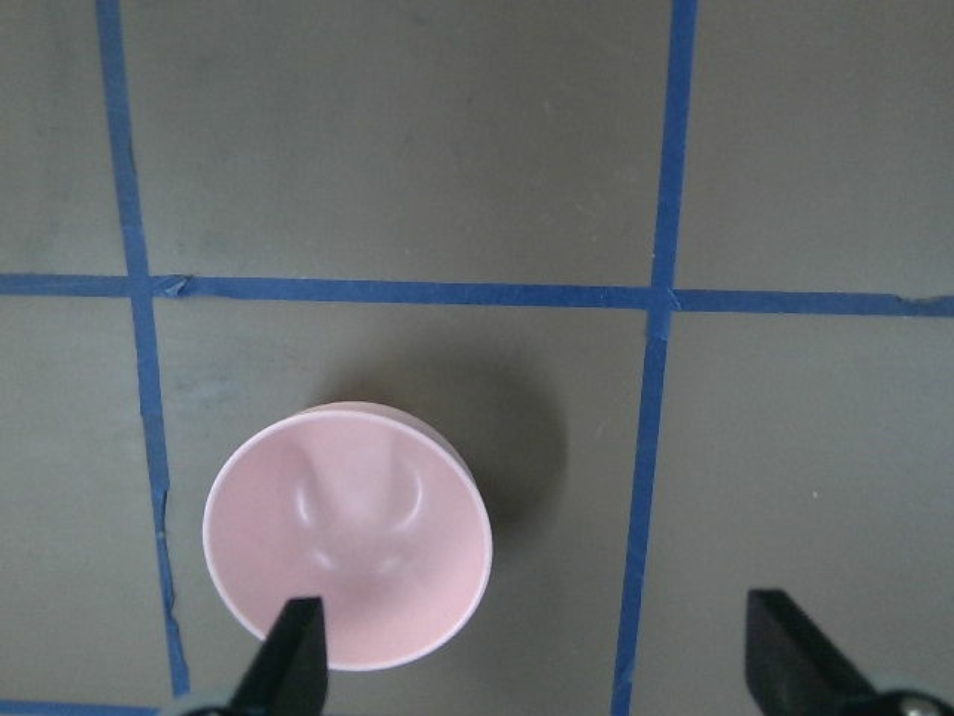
How far across, left or right, is the bowl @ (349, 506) from the jaws? Use a full sentence.
The side offset from the fingertips to the bowl works out to 7.7 centimetres to the left.
Would moving the gripper 7 centimetres in its pointing direction leave it still before the bowl? Return a boolean.
true
